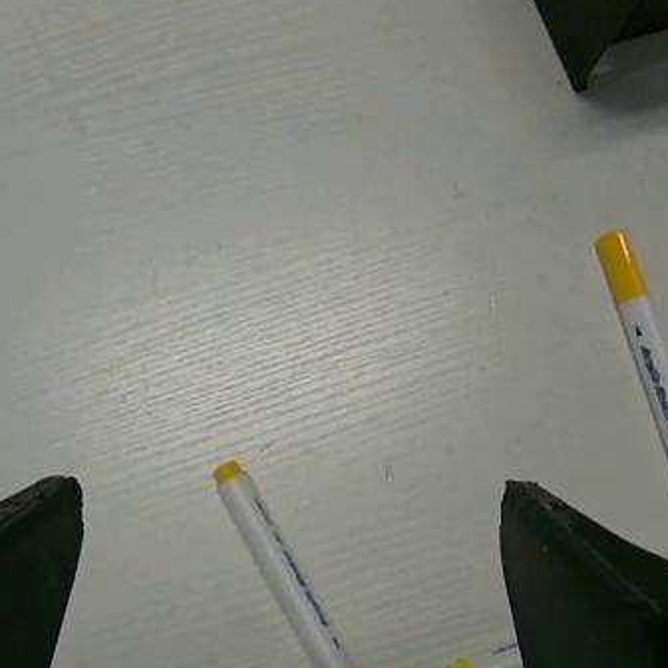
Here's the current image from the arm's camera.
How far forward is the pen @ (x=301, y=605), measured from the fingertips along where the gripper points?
Around 4.8 centimetres to go.
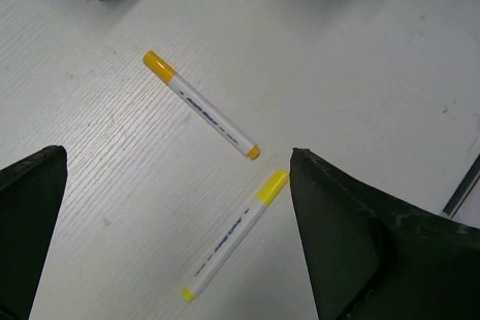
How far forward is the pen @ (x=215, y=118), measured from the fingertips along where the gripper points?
Around 12.5 centimetres to go.
